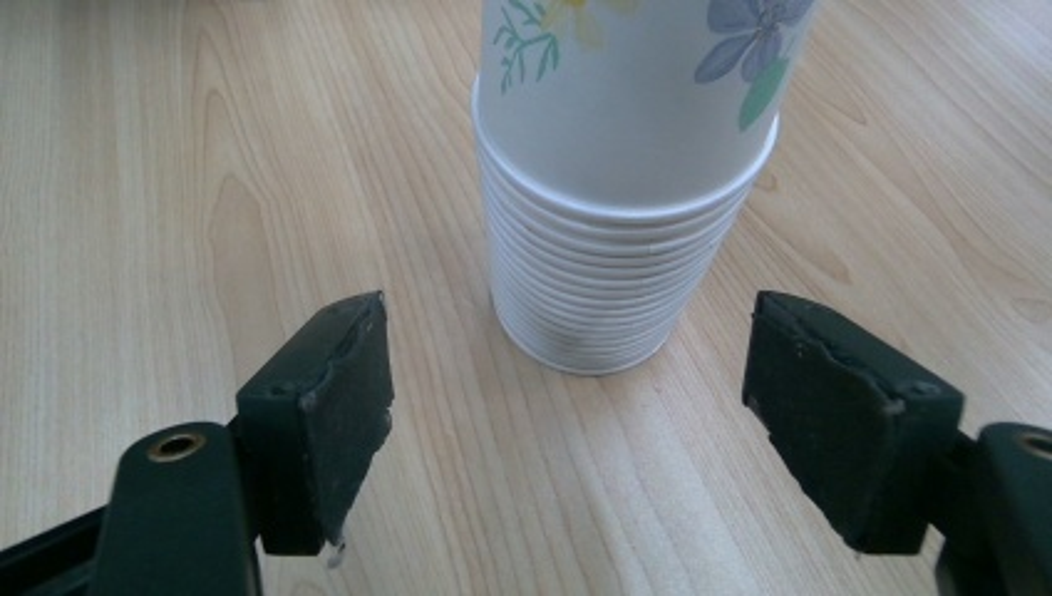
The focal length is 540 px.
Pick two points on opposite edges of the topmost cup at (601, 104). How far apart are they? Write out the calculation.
Physical size ≈ 6.1 cm
Edge pixels: (477, 104), (777, 104)
Size in pixels = 777 − 477 = 300 px
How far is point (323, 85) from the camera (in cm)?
26.7
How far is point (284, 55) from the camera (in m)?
0.28
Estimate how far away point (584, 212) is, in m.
0.12
